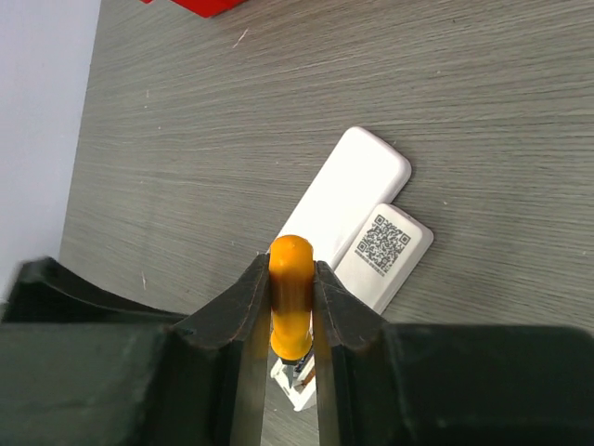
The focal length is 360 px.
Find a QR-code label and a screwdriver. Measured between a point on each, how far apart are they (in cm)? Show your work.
QR-code label: at (384, 242), depth ~ 21.2 cm
Screwdriver: at (291, 251), depth ~ 11.9 cm
Difference across the image ~ 5.2 cm
Depth difference = 21.2 - 11.9 = 9.3 cm
Total distance = sqrt(difference across the image**2 + depth difference**2) = sqrt(5.2**2 + 9.3**2) = 10.7 cm
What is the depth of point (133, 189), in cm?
47.4
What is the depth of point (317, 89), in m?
0.28
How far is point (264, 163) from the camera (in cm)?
31.5
